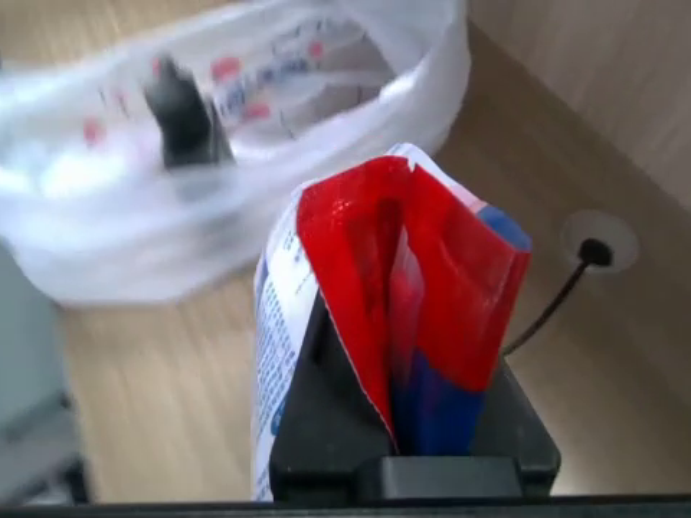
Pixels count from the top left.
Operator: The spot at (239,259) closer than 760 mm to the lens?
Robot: Yes.
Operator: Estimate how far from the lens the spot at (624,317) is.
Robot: The spot at (624,317) sits about 303 mm away.
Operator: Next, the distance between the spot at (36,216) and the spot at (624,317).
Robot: About 370 mm apart.
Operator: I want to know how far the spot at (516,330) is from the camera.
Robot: The camera is 300 mm from the spot at (516,330).
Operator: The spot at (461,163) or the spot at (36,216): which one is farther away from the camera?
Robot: The farther one is the spot at (461,163).
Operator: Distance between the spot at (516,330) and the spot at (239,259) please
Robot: About 200 mm apart.
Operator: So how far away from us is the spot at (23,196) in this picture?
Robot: Its depth is about 270 mm.
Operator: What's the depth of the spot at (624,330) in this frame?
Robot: Around 299 mm.
